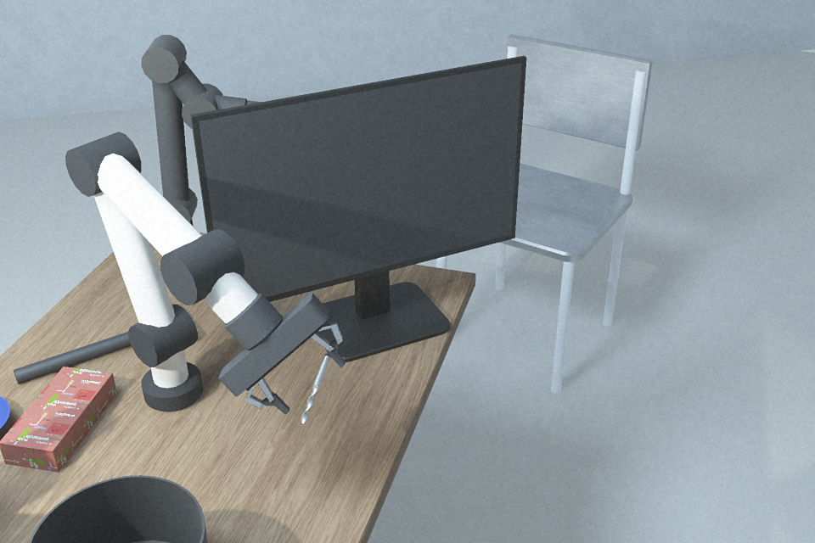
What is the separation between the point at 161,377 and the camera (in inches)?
55.16

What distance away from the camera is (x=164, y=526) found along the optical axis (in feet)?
3.87

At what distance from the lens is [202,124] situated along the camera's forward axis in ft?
4.23

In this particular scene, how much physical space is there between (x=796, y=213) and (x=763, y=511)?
5.253 ft

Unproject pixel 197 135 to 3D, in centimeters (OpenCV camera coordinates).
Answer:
(-29.6, -19.2, 129.4)

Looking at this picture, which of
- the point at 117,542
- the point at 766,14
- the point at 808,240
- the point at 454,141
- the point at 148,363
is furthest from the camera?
the point at 766,14

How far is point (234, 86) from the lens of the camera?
4424 mm

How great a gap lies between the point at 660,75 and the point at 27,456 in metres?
4.07

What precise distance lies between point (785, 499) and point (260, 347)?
1641 millimetres

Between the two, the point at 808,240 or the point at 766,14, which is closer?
the point at 808,240

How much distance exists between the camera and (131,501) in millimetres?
1160

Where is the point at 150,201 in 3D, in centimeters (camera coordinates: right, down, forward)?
(-33.0, -9.0, 118.4)

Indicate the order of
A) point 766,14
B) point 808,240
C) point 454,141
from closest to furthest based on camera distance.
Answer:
point 454,141
point 808,240
point 766,14

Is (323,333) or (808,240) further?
(808,240)

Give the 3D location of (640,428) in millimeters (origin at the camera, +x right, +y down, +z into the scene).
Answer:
(625, 420, 2469)

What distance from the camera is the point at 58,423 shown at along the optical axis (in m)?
1.33

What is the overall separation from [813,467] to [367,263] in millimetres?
1457

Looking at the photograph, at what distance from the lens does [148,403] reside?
1416 millimetres

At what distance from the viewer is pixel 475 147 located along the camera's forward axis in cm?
151.6

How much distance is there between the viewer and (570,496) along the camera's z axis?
226.1 cm

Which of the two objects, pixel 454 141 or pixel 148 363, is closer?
pixel 148 363

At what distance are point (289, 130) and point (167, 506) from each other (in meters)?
0.56

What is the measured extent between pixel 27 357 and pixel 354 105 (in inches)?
27.41
